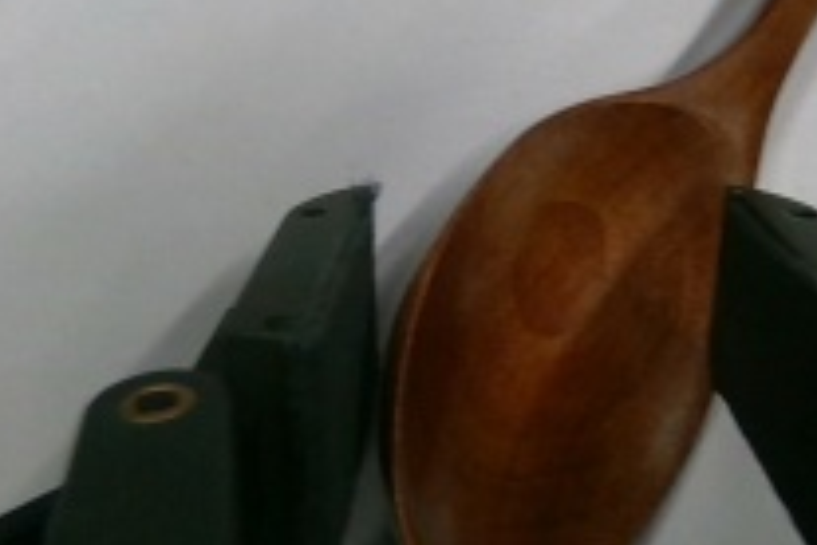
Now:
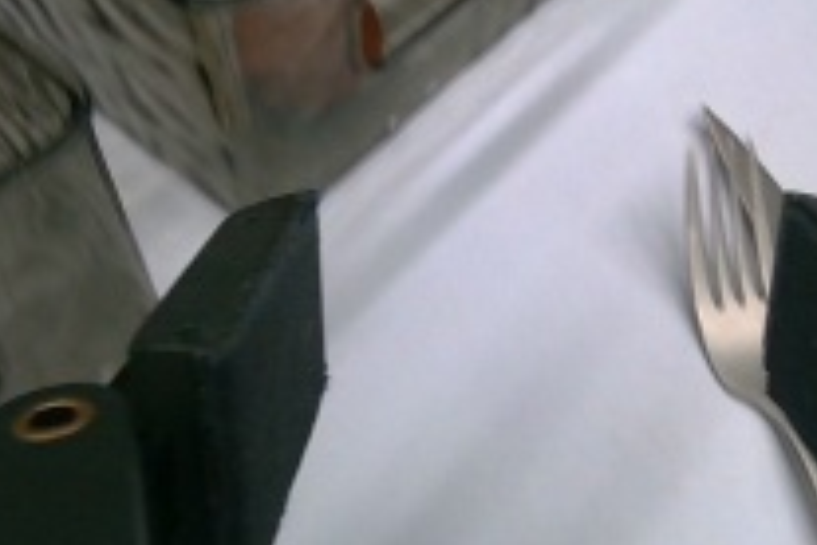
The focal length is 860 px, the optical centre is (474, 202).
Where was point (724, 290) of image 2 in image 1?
out of view
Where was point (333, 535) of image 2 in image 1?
out of view
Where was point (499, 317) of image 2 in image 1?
out of view
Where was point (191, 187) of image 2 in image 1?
out of view
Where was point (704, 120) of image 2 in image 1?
out of view
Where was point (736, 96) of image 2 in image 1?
out of view
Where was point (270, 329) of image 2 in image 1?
on the gripper
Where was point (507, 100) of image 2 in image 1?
out of view
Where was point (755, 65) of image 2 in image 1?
out of view
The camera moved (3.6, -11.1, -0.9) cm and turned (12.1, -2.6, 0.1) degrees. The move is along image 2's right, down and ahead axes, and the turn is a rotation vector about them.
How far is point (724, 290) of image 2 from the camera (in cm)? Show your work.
Match in image 1: out of view, so can't triangulate
Depth by eye ≈ 21.0 cm
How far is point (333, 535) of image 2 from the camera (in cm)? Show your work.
Match in image 1: out of view, so can't triangulate
Depth by eye ≈ 17.6 cm
